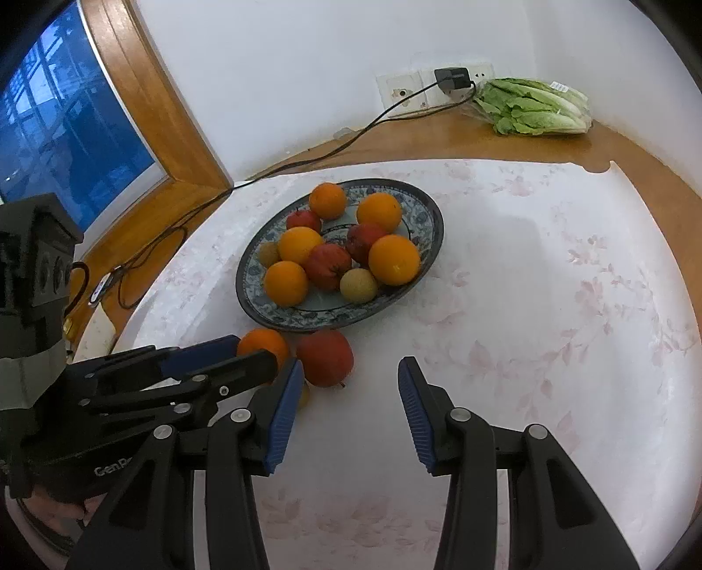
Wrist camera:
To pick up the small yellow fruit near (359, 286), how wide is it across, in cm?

About 2.2 centimeters

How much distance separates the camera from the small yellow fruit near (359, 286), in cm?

About 16.3 centimeters

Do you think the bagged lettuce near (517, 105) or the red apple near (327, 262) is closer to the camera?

The red apple

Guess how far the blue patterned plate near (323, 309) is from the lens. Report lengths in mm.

About 184 millimeters

